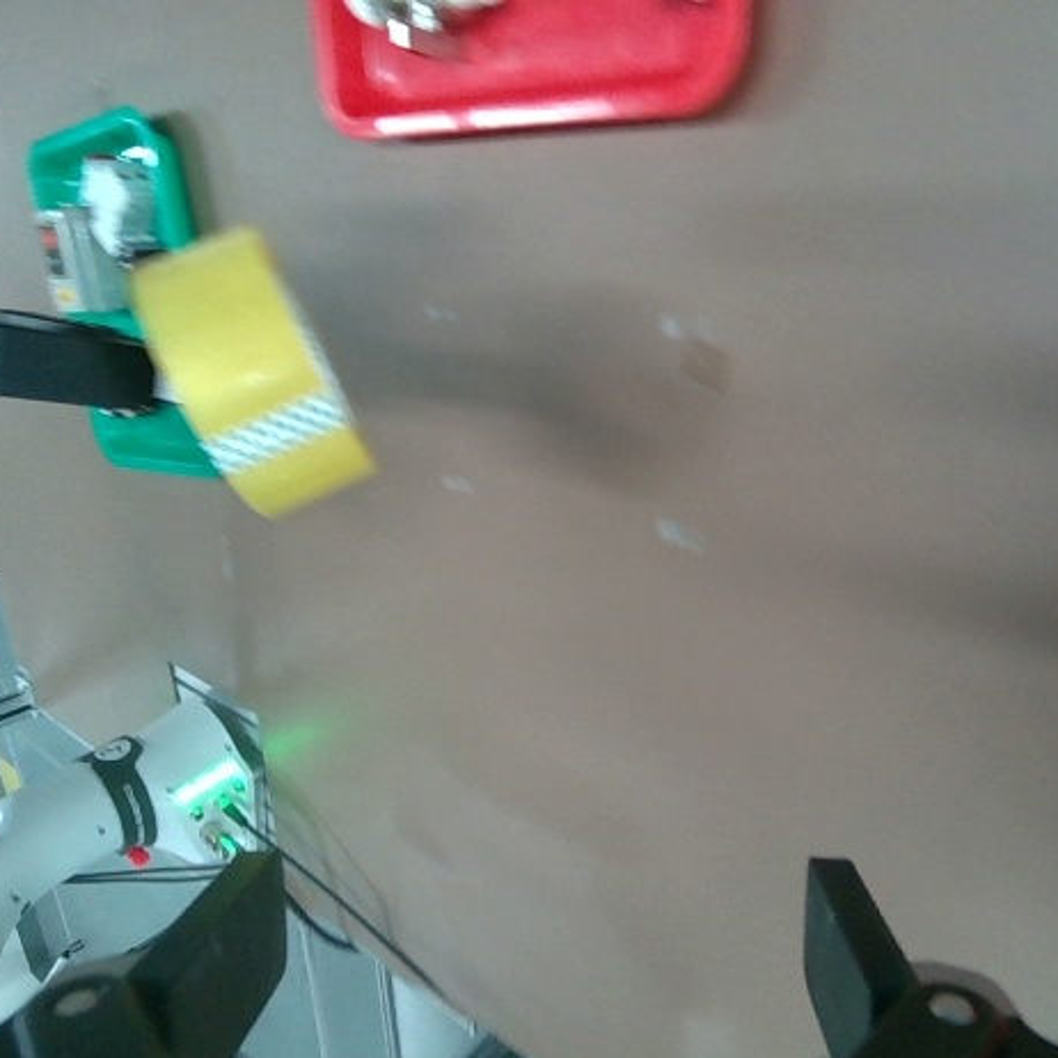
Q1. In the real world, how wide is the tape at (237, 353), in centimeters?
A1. Approximately 4.8 cm.

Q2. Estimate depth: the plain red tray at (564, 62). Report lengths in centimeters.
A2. About 52.1 cm from the camera.

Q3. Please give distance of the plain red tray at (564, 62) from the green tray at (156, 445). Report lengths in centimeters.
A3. My estimate is 65.3 cm.

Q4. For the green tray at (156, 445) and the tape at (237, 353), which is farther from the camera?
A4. I think the green tray.

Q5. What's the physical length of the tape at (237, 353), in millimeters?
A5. Around 95 mm long.

